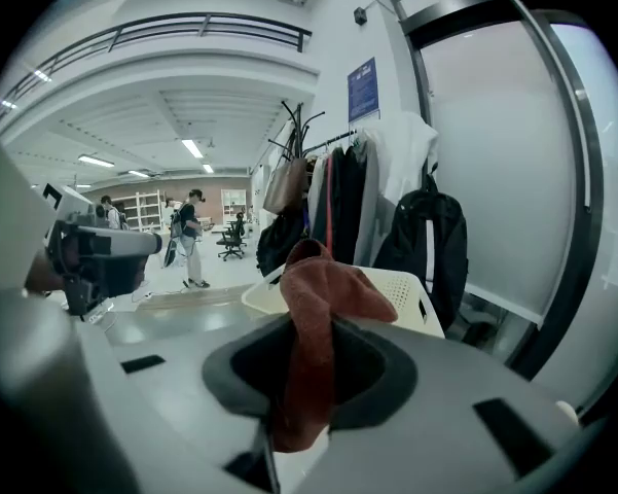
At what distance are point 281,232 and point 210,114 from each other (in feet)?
8.902

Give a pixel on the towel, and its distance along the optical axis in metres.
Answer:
(310, 316), 0.094 metres

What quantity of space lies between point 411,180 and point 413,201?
0.401 feet

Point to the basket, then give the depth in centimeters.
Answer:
(404,292), 37.3 centimeters

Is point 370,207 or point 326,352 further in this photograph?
point 370,207

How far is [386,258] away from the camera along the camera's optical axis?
50.1 cm

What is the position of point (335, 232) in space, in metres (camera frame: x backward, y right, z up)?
(-0.752, 0.131, 0.073)

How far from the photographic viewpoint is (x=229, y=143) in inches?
118.02

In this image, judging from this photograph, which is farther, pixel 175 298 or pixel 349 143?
pixel 175 298

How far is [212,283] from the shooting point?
7.830 feet

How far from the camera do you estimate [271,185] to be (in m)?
0.883

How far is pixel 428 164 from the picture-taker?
47.9 centimetres

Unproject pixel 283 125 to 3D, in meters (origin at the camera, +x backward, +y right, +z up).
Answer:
(-2.073, -0.418, 1.947)

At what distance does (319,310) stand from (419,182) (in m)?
0.662

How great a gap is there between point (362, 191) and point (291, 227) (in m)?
0.407

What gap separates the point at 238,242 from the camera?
12.152ft

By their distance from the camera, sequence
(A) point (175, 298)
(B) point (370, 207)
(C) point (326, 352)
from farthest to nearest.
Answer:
(A) point (175, 298) > (B) point (370, 207) > (C) point (326, 352)

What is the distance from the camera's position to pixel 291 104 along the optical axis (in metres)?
1.640

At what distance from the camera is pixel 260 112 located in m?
1.982
